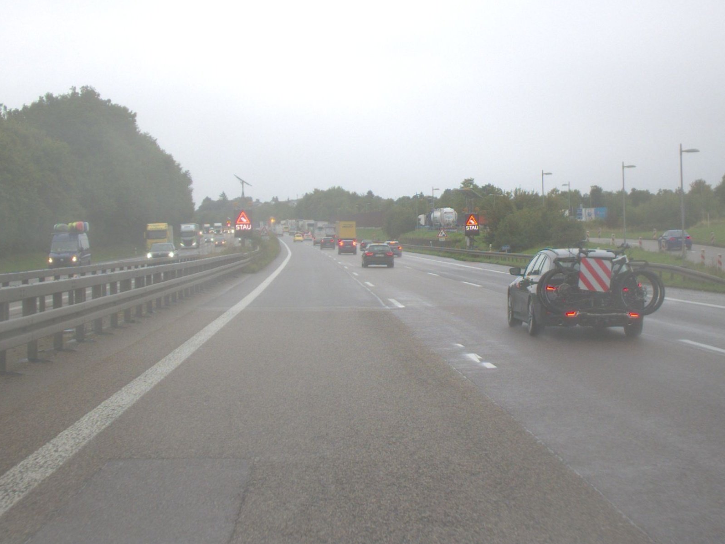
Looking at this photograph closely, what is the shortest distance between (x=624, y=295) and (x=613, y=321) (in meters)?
0.42

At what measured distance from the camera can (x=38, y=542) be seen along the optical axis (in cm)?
798

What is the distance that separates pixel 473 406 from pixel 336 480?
4822 millimetres

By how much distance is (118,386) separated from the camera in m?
16.5

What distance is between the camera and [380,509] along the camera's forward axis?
9.03 meters

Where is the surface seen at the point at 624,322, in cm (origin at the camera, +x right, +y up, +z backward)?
(386, -74, -2311)

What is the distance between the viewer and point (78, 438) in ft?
39.7

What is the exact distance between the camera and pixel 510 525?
28.2ft

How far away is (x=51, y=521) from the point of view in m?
8.67

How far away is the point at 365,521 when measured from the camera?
8769 millimetres

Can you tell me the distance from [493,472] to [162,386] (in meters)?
6.85

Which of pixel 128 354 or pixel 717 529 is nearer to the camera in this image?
pixel 717 529

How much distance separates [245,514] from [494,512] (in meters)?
1.45

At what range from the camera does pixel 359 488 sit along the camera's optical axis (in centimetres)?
975

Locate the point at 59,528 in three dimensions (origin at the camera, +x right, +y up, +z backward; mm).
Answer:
(-1627, -1369, -8380)

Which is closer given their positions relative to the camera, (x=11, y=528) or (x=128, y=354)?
(x=11, y=528)

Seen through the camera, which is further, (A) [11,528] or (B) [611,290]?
(B) [611,290]

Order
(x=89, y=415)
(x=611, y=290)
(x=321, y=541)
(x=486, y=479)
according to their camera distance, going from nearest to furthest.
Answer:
1. (x=321, y=541)
2. (x=486, y=479)
3. (x=89, y=415)
4. (x=611, y=290)

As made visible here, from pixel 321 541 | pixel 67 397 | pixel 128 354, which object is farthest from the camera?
pixel 128 354

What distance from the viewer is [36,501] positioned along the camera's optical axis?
9.23 meters

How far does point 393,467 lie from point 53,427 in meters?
3.64

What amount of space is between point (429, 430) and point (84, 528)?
5023 millimetres

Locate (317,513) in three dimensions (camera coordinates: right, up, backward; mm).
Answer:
(-257, -1365, -8881)
